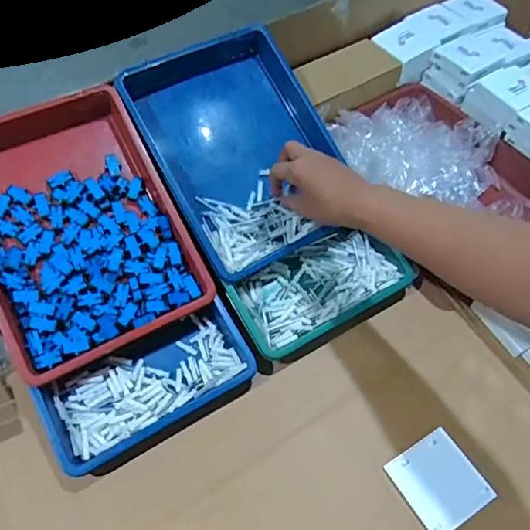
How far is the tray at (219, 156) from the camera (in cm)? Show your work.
Edges: (189, 47), (295, 250)
True span ≈ 31.3 cm
Apparent span = √((295 - 189)² + (250 - 47)²) = 229 px
Focal length ≈ 480 px
Distance from the camera = focal length × true span / apparent span = 480 × 31.3 / 229 = 65.6 cm
